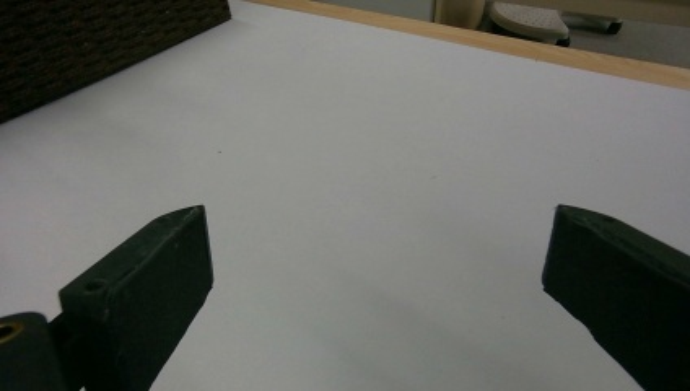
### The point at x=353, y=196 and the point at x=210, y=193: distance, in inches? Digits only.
4.3

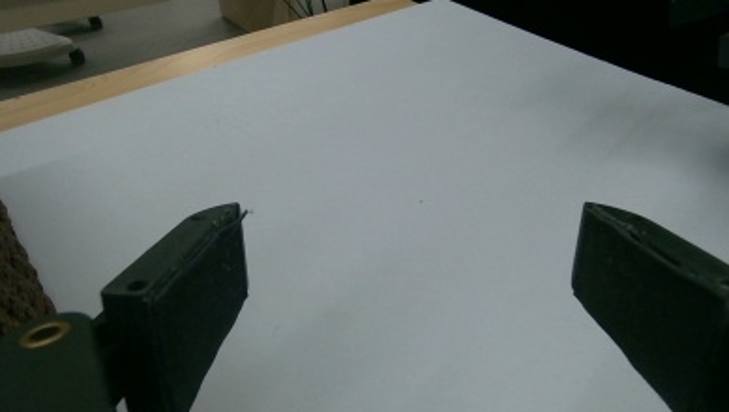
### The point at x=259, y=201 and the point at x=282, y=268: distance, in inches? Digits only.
2.6

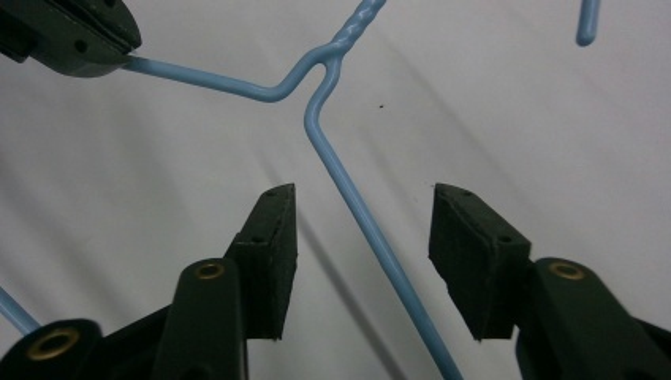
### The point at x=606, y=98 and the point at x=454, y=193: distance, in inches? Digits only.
5.4

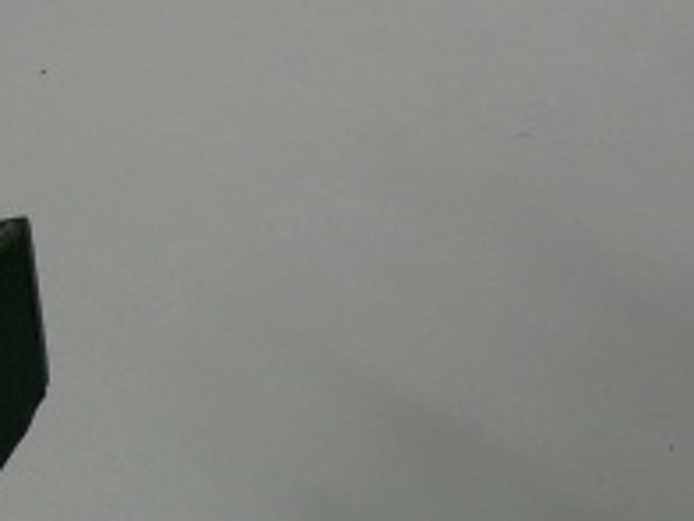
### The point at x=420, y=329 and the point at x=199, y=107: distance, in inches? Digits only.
4.7

